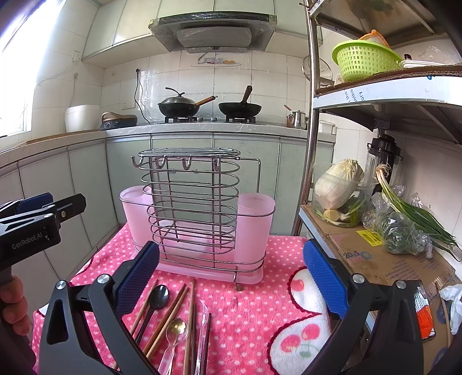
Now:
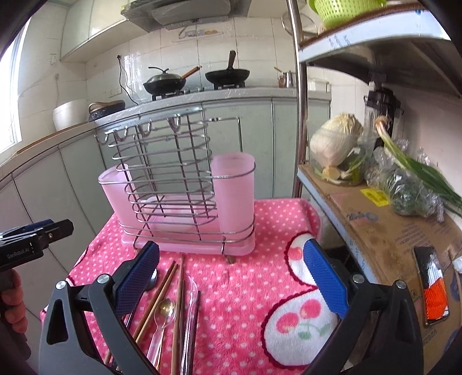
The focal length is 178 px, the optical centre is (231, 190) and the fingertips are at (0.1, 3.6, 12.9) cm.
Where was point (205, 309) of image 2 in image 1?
[216, 330]
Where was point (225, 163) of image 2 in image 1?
[248, 202]
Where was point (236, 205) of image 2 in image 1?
[253, 240]
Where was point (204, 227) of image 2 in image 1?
[219, 256]
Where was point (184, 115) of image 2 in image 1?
[223, 155]
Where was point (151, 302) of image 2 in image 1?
[162, 320]
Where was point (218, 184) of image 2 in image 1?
[240, 220]
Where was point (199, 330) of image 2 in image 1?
[210, 349]
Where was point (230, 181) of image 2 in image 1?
[251, 219]
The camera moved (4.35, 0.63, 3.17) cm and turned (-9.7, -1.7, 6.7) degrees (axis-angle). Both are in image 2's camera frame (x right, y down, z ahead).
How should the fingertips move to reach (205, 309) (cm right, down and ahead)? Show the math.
In image 1: (216, 330)
Lens distortion: too large to triangulate
Depth by eye ≈ 21.3 cm
Right of the camera ≈ -3.8 cm
Down from the camera ≈ 17.3 cm
Offset = (right, down, depth) - fingertips = (-3.8, 17.3, 21.3) - (0.1, 3.6, 12.9) = (-3.9, 13.7, 8.4) cm
Between the fingers? no
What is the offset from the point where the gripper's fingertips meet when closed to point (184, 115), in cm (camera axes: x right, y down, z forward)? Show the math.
In image 1: (223, 155)
Lens distortion: too large to triangulate
Depth by eye ≈ 18.8 cm
Right of the camera ≈ -5.5 cm
Down from the camera ≈ -8.7 cm
Offset = (right, down, depth) - fingertips = (-5.5, -8.7, 18.8) - (0.1, 3.6, 12.9) = (-5.6, -12.3, 5.9) cm
Between the fingers? no
